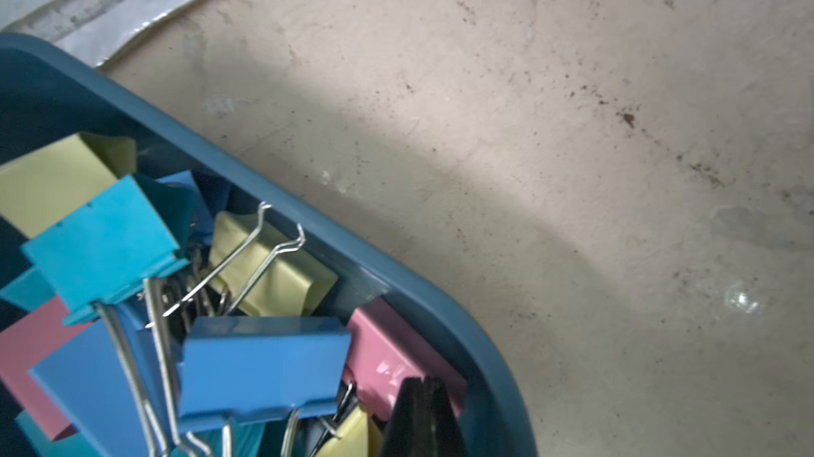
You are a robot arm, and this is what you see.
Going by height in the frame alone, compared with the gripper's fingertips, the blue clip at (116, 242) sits higher.
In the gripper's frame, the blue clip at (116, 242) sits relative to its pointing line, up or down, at 2.8 cm up.
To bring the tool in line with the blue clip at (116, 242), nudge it left.
